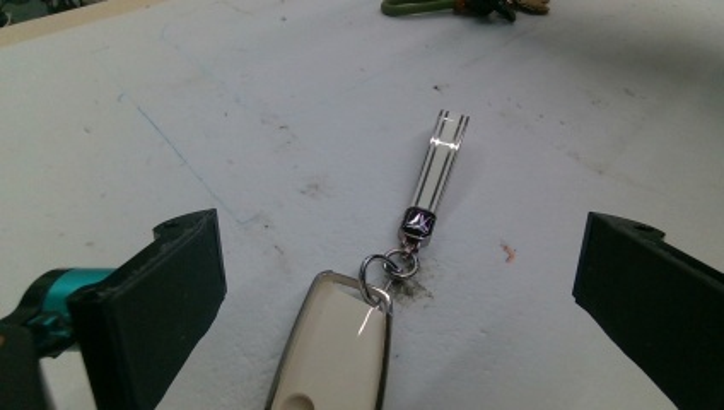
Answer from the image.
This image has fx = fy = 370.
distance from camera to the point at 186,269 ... 0.076 m
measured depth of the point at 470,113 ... 0.252 m
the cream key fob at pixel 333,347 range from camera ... 0.140 m
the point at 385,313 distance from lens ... 0.151 m
